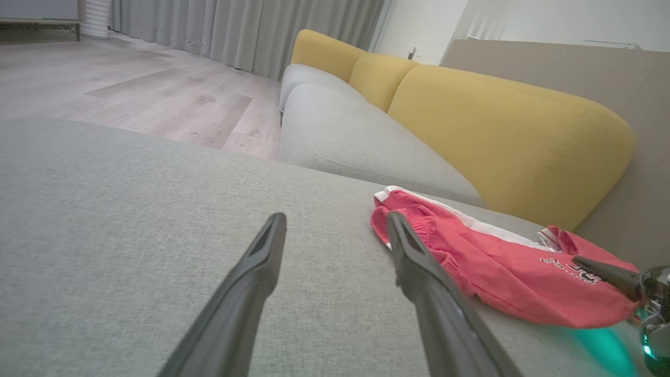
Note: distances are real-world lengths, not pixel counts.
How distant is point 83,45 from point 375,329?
293.4 cm

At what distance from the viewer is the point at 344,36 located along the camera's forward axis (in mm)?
3205

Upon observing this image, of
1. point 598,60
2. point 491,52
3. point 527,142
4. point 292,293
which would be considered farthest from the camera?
point 491,52

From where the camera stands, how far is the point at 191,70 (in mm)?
2289

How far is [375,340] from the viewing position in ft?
0.59

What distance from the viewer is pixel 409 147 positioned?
81.2cm

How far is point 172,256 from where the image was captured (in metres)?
0.18

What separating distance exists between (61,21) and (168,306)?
111.93 inches

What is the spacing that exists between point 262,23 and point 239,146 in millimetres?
2541

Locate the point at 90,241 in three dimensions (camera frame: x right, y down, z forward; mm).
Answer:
(-170, 28, 172)

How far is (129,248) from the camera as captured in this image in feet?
0.58

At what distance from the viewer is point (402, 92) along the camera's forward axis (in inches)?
58.54

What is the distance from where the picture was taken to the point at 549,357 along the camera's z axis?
0.22m

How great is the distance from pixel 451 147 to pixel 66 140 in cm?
104.2

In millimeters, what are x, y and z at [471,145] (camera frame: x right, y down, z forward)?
(478, -192, 889)

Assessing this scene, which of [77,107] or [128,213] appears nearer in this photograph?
[128,213]

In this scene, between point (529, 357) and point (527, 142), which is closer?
point (529, 357)

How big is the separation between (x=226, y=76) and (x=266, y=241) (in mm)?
2989

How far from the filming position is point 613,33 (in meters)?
1.02

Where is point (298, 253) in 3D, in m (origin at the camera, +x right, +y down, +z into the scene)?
(-0.032, 0.046, 0.222)

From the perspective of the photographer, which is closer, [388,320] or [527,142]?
[388,320]

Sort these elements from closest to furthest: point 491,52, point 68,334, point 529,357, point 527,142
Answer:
point 68,334, point 529,357, point 527,142, point 491,52

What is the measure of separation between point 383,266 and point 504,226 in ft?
1.13
